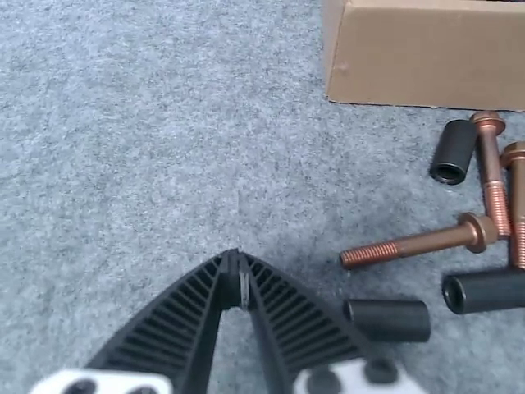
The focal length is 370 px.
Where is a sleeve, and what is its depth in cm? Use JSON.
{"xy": [387, 321], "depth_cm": 15.6}
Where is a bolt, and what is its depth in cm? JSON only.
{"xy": [418, 243], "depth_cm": 18.0}
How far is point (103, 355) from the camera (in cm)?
8.2
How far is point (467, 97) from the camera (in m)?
0.224
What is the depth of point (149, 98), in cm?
24.2
